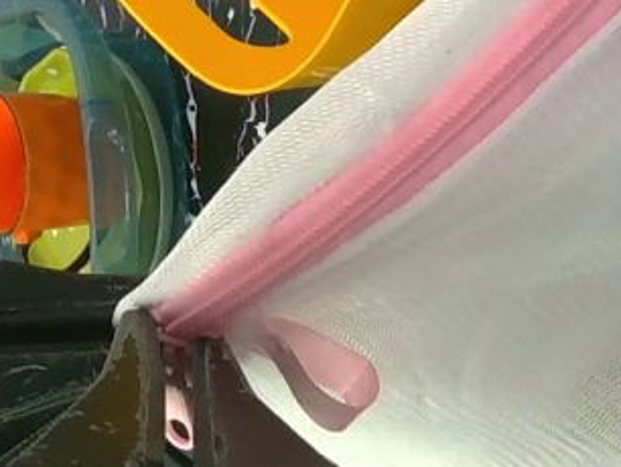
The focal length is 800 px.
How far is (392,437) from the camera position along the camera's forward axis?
0.170 m

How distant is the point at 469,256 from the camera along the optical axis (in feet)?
0.500

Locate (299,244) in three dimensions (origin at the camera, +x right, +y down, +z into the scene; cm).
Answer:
(-0.2, 0.2, 13.6)

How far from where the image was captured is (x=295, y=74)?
10.03 inches

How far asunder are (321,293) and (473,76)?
0.046 m

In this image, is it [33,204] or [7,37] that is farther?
[7,37]

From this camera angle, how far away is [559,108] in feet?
0.451

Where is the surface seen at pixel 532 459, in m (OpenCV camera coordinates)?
(0.047, 0.048, 0.178)

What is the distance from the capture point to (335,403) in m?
0.158

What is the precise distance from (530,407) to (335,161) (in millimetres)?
75

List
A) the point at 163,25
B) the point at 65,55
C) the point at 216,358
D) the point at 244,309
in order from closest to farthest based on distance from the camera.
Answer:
the point at 216,358
the point at 244,309
the point at 163,25
the point at 65,55

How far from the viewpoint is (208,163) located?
1.599 ft

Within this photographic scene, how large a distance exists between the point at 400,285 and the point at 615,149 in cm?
4.4

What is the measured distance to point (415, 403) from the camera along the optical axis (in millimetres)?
168

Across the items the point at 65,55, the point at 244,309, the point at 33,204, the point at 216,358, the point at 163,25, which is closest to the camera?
the point at 216,358

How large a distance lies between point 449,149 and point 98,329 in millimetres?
76

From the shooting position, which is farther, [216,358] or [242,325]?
[242,325]

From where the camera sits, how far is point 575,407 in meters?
0.178

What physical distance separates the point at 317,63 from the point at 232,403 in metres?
0.172

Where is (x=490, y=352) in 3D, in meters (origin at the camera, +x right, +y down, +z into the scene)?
(0.036, 0.024, 0.168)

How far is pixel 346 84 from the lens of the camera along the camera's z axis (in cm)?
13.9

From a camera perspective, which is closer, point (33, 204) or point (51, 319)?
point (51, 319)

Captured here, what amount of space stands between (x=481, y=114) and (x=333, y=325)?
0.156 ft
